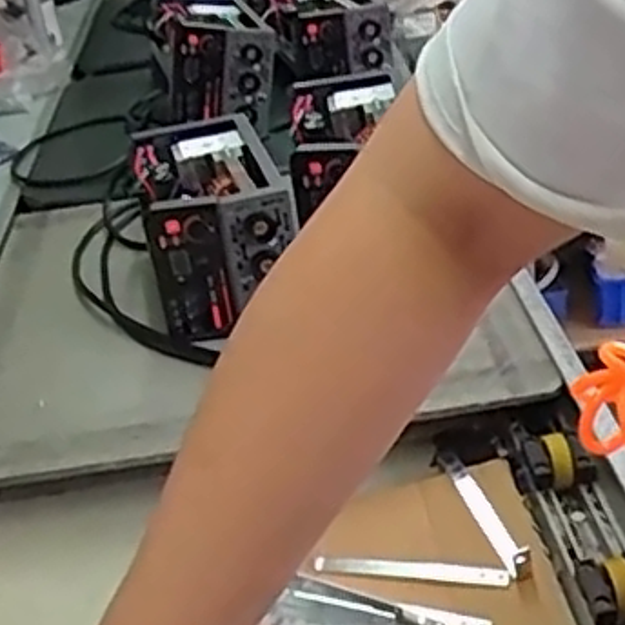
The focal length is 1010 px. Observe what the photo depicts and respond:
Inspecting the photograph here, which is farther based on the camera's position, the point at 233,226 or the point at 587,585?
the point at 233,226

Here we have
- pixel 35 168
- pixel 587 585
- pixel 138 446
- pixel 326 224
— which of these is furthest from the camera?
pixel 35 168

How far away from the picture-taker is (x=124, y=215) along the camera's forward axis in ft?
4.442

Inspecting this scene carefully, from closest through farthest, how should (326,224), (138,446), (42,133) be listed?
1. (326,224)
2. (138,446)
3. (42,133)

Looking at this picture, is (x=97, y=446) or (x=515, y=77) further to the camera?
(x=97, y=446)

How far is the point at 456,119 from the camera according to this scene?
0.338 m

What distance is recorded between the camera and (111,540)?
2.824ft

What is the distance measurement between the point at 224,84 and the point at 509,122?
4.016 feet

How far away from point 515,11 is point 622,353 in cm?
37.6

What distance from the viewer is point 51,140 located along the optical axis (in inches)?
65.78

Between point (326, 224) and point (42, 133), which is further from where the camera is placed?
point (42, 133)

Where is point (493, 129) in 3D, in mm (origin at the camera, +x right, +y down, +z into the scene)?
(58, -58, 324)

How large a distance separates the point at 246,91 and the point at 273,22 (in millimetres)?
201

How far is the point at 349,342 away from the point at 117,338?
75.4 cm

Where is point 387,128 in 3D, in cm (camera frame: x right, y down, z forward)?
(2.8, -6.8, 37.5)

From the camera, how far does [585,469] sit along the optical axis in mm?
841

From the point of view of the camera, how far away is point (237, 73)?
1.504 metres

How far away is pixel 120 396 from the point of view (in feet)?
3.202

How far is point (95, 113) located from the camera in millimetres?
1780

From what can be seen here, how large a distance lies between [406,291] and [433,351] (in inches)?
1.12

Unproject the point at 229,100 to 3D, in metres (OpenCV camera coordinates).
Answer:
(-0.123, -0.314, 1.503)

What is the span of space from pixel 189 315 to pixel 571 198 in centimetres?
73.9

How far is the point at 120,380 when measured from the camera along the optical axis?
100.3cm
